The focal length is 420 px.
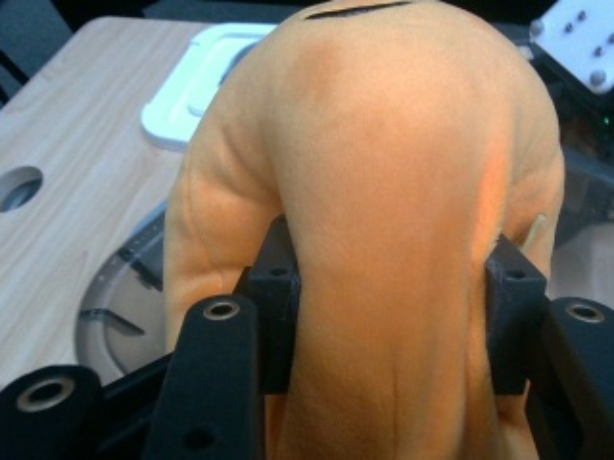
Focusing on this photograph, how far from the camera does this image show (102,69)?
0.45m

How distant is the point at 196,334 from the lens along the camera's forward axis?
6.8cm

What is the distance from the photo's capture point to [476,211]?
0.261 ft

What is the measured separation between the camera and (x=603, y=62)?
18.5 cm

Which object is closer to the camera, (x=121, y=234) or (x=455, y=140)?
(x=455, y=140)

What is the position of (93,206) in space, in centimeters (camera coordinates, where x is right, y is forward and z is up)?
(-17.2, 34.9, 1.9)

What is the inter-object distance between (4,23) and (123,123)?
77.65 inches

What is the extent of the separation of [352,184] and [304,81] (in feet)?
0.08

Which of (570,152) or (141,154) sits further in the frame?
(141,154)

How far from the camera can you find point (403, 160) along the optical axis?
0.246ft

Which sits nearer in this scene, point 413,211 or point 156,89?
point 413,211

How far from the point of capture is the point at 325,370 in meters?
0.08

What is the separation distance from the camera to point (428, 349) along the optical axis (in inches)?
2.99

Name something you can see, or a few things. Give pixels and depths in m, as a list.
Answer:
- plush [382,192]: 0.075 m

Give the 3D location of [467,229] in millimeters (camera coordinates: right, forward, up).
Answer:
(31, 78, 0)

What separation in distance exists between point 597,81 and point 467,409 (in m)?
0.18

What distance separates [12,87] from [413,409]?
1.74 metres

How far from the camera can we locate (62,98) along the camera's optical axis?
436 mm
